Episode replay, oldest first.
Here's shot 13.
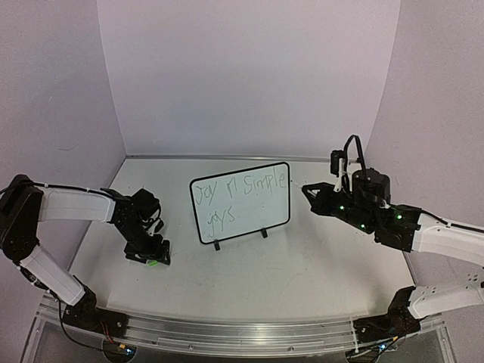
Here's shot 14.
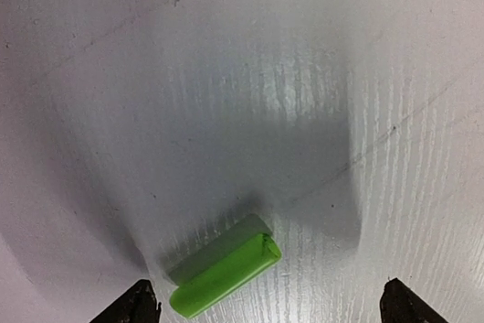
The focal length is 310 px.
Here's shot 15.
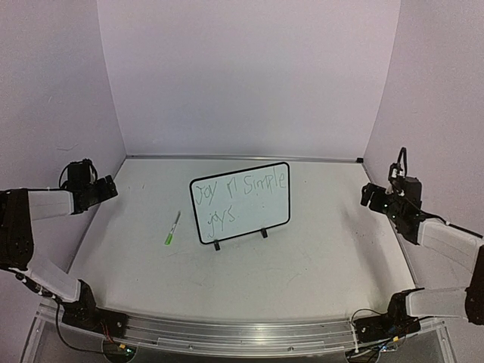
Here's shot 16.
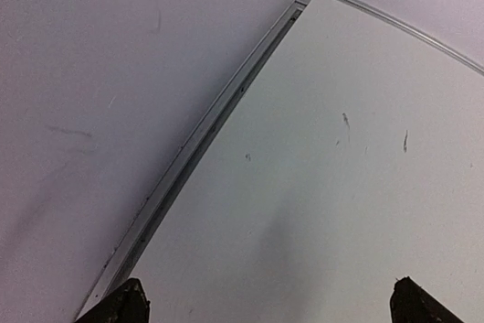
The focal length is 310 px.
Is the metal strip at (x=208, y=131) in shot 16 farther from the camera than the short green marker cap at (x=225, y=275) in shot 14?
Yes.
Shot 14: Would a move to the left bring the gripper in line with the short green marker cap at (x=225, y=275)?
Yes.
